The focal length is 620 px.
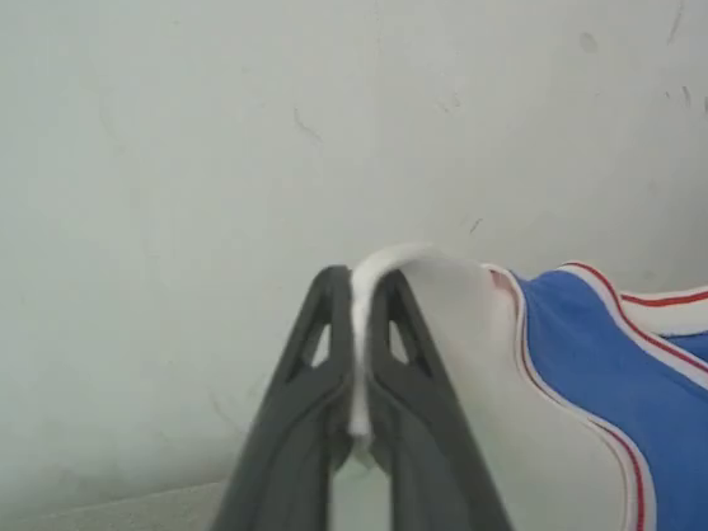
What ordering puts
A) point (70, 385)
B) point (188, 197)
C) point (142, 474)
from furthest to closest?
point (142, 474), point (70, 385), point (188, 197)

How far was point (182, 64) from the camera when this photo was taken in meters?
0.38

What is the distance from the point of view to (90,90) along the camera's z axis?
386mm

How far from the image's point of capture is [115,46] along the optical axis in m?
0.37

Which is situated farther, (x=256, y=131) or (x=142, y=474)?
(x=142, y=474)

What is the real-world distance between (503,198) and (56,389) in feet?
1.27

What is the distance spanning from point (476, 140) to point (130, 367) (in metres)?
0.33

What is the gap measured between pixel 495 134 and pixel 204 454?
38.1 cm

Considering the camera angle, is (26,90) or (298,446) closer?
(298,446)

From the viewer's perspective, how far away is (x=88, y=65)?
0.38 meters

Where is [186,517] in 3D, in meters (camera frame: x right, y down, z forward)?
(-0.117, 0.177, 0.447)

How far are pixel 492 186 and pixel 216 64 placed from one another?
0.686 feet

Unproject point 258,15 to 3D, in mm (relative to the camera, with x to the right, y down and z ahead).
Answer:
(-57, -150, 368)

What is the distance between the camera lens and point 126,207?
43.2 cm

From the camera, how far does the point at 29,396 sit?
51.7 centimetres

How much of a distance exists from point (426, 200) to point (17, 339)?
328mm

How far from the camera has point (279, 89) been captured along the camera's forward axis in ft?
1.30

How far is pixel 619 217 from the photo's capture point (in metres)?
0.48

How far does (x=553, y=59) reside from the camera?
1.314 ft

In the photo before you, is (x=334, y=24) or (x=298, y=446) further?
(x=334, y=24)

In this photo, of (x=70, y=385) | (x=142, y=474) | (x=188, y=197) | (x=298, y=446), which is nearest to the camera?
(x=298, y=446)

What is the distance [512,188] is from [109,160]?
11.06 inches

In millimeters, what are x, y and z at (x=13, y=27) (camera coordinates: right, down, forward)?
(-198, -139, 361)
